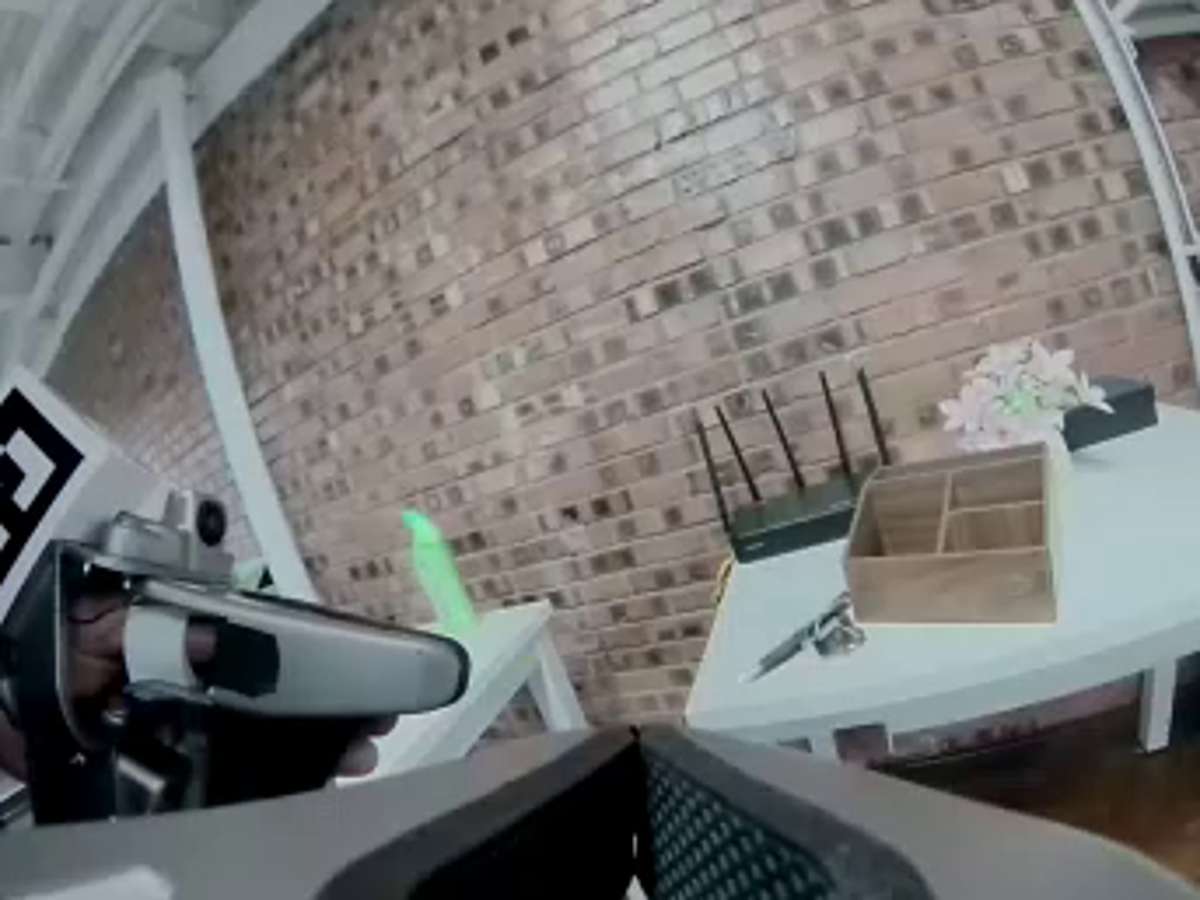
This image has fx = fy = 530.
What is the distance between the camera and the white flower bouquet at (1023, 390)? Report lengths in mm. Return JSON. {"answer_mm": 557}
